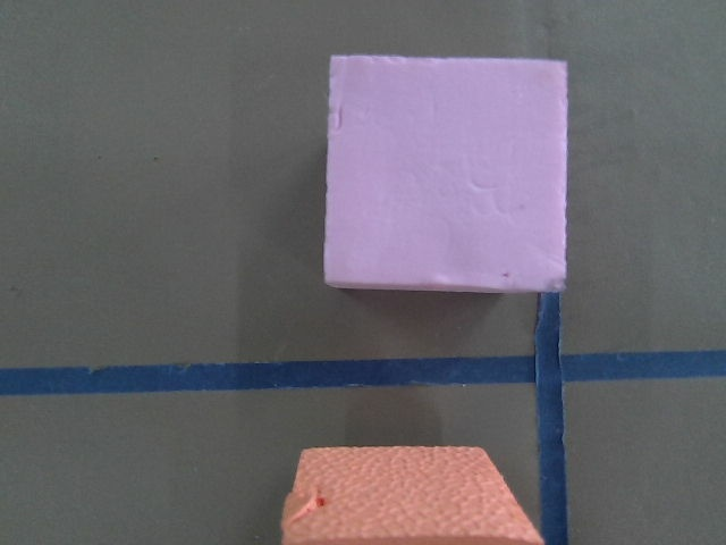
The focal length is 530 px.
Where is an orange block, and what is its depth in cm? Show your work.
Pixel: (356, 494)
Edges: (288, 495), (512, 495)
Span in pixels = 512 - 288 = 224 px
Physical span: about 5.4 cm
Distance from the camera = focal length * physical span / span in pixels = 530 * 5.4 / 224 = 12.8 cm
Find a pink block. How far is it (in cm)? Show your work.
Pixel: (447, 148)
Edges: (328, 171), (565, 176)
Span in pixels = sqrt((565 - 328)^2 + (176 - 171)^2) = 237 px
Physical span: about 6.1 cm
Distance from the camera = focal length * physical span / span in pixels = 530 * 6.1 / 237 = 13.6 cm
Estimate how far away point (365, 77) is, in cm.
13.6
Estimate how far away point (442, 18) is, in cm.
19.7
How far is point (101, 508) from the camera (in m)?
0.189
